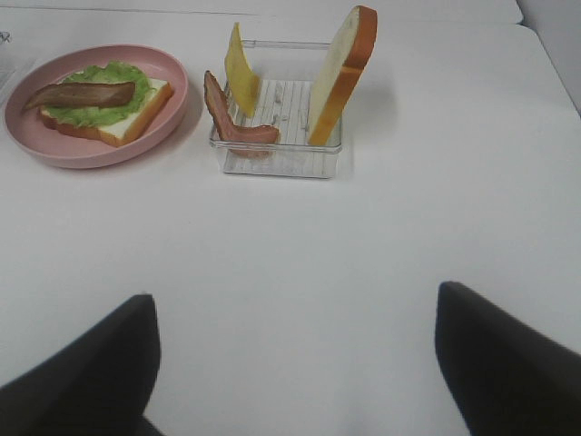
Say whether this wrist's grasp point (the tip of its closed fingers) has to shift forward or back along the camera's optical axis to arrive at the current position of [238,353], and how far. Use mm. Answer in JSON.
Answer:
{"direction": "forward", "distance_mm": 238}

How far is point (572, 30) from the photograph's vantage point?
0.57 m

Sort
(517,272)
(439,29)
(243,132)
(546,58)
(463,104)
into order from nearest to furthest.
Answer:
1. (517,272)
2. (243,132)
3. (463,104)
4. (546,58)
5. (439,29)

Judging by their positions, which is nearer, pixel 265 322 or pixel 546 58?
pixel 265 322

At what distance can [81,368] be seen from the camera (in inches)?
3.22

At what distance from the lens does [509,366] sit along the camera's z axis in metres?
0.09

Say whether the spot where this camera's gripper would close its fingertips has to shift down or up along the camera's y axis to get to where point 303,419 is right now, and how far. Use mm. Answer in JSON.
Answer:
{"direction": "down", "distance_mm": 125}

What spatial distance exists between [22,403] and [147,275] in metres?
0.35

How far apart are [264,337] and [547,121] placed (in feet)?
1.36

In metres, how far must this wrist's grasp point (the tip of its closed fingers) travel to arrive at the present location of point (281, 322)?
0.26

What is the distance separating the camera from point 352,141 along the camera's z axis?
0.52 m

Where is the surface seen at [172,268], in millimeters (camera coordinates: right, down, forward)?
(-107, 61, 410)

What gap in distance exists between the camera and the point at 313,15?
694 mm

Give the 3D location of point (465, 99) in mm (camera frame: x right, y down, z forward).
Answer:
(215, -124, 561)

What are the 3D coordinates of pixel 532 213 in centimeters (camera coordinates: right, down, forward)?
(23.6, 1.2, 44.6)

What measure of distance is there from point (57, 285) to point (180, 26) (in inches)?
17.12

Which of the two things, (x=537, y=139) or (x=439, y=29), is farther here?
(x=439, y=29)

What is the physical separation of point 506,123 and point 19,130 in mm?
551

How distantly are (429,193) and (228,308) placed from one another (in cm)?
23.1

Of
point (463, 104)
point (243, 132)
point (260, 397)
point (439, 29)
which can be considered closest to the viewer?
point (260, 397)

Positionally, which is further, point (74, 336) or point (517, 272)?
point (517, 272)

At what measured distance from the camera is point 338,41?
482 mm

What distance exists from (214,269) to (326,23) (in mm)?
442

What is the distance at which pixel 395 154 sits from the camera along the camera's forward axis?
1.639 ft

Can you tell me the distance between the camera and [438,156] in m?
0.50

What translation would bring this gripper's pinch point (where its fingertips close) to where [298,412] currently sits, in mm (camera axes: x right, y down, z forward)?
(5, 121, 209)

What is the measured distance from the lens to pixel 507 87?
0.57 meters
